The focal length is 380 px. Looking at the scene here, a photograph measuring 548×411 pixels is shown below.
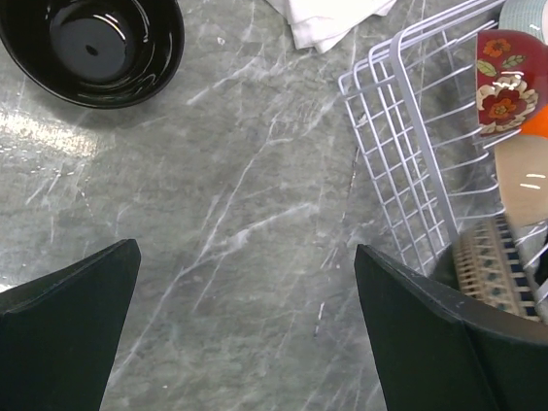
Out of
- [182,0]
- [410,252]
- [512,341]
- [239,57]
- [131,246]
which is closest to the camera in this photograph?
[512,341]

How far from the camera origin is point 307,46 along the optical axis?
372 millimetres

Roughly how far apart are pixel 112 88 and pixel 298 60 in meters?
0.187

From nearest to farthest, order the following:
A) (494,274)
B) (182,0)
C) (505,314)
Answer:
1. (505,314)
2. (494,274)
3. (182,0)

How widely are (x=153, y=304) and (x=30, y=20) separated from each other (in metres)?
0.230

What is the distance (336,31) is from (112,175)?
0.249 m

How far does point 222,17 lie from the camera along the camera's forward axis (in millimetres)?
341

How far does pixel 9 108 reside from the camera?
0.267 meters

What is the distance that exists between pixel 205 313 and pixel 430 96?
0.370 meters

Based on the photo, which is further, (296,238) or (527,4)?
(527,4)

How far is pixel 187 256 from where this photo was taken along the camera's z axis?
0.336 m

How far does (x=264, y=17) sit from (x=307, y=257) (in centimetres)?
24.1

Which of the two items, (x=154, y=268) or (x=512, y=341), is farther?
(x=154, y=268)

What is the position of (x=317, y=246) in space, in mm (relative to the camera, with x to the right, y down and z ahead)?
(45, 43, 403)

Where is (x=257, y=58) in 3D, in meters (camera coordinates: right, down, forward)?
(-0.015, -0.139, 0.360)

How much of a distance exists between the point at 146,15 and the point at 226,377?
32.1 cm

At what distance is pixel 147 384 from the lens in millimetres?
325

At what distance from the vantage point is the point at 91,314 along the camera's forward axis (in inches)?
4.24

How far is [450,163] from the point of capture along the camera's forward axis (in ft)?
1.632

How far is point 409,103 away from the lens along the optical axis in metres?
0.303

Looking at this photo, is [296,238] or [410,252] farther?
[410,252]

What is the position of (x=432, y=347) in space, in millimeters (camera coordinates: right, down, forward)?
(35, 31, 83)

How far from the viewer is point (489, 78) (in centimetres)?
38.3
